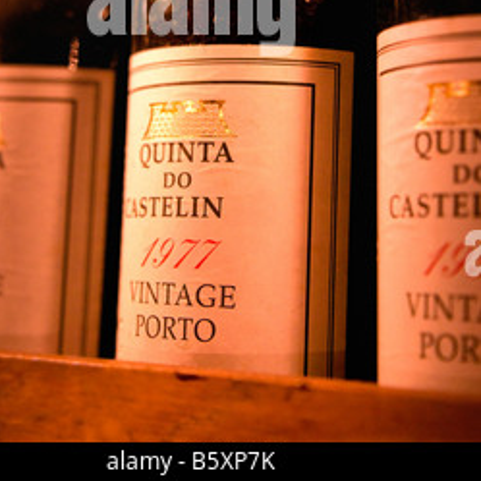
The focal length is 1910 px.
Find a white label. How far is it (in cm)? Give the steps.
Position in the image: (238, 209)
Opposite edges: (230, 367), (242, 47)
Span in pixels = sqrt((242 - 230)^2 + (367 - 47)^2) = 320 px
True span: about 10.8 cm
Distance from the camera = focal length * true span / span in pixels = 1910 * 10.8 / 320 = 64.5 cm
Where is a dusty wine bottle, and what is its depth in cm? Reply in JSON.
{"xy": [240, 72], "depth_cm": 64.7}
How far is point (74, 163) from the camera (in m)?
0.746
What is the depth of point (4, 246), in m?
0.741
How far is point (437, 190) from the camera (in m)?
0.580
